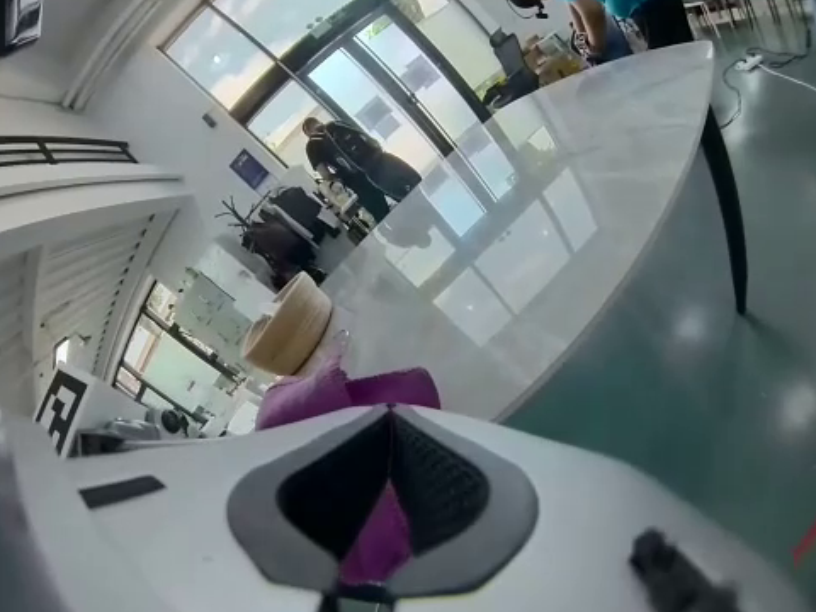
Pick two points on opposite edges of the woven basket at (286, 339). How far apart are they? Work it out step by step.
True size ≈ 17.1 cm
Opposite edges: (260, 366), (320, 292)
Size in the image = √((320 - 260)² + (366 - 292)²) = 95 px
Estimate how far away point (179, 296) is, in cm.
272.2
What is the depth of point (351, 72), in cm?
283.3
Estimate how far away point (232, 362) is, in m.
3.116
